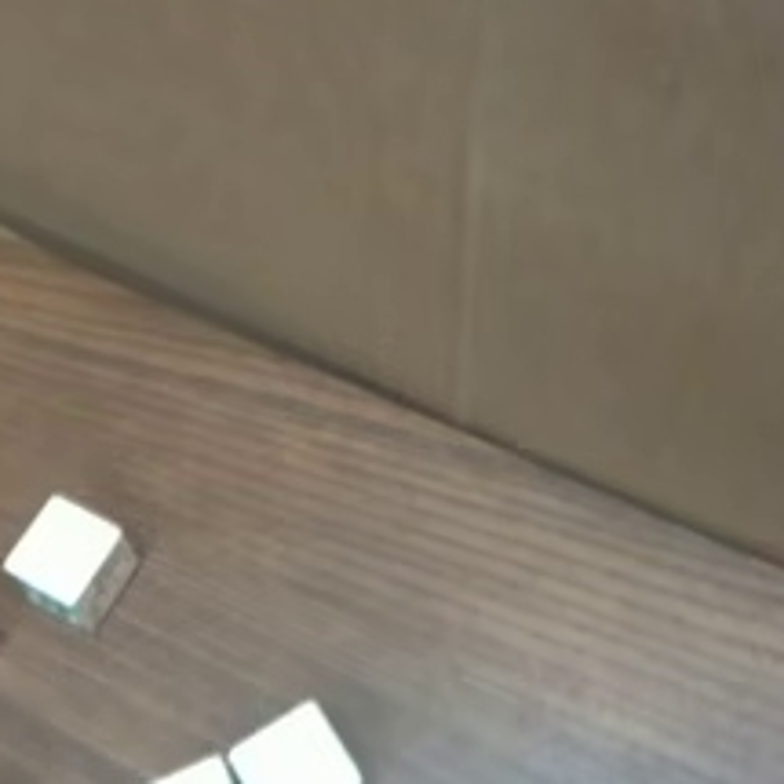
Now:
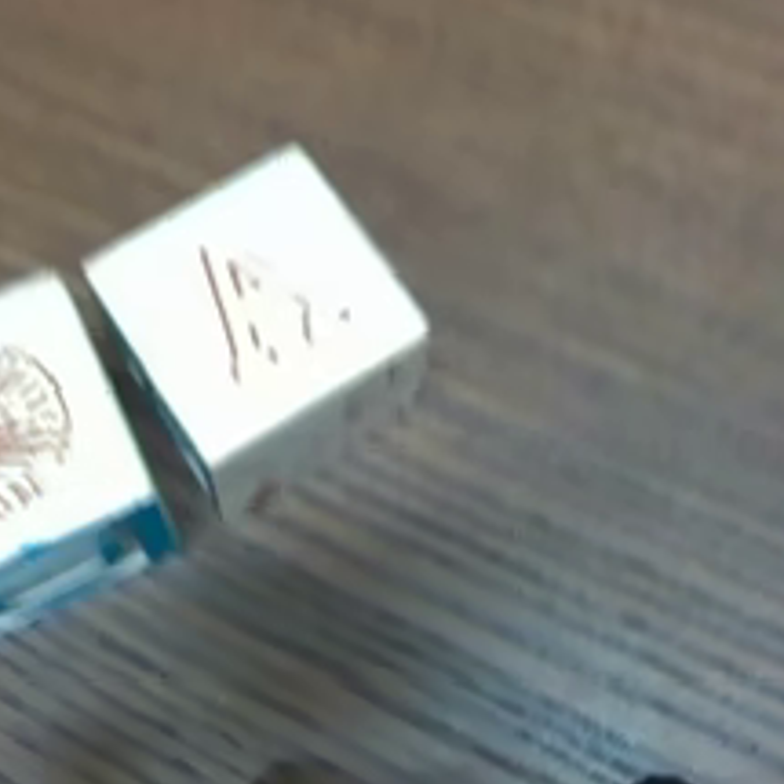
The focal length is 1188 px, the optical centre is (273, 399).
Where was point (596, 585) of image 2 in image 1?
out of view
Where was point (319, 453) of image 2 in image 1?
out of view
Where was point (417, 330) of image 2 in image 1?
[358, 780]
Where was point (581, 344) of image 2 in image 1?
[442, 770]
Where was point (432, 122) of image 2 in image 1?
[379, 660]
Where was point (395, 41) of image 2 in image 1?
[364, 619]
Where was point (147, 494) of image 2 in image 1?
out of view
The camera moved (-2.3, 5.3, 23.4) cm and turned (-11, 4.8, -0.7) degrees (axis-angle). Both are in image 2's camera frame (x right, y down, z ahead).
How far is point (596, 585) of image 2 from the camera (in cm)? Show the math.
Match in image 1: out of view, so can't triangulate
Estimated depth ≈ 15.7 cm
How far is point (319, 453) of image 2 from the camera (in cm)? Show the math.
Match in image 1: out of view, so can't triangulate
Estimated depth ≈ 15.4 cm
